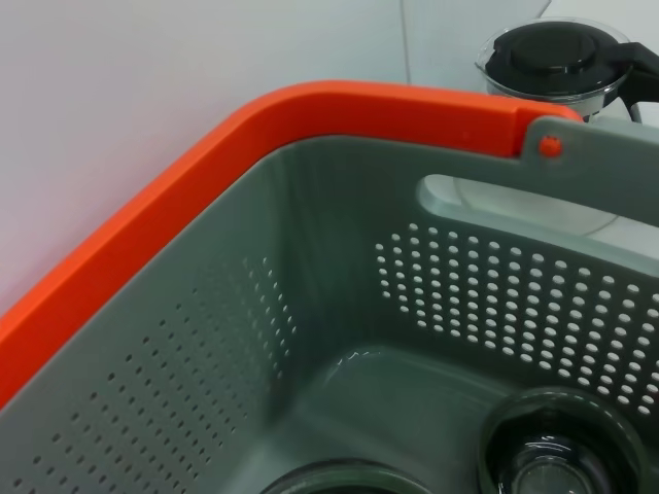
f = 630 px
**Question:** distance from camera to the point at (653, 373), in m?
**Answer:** That's 0.290m.

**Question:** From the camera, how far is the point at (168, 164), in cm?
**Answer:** Estimated at 28.0cm.

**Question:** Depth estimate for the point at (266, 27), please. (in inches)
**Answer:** Looks like 12.1in.

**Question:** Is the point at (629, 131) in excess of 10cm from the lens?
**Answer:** yes

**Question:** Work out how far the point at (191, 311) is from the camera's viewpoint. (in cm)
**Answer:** Looks like 27.9cm.

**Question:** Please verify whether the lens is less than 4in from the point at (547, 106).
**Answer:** no

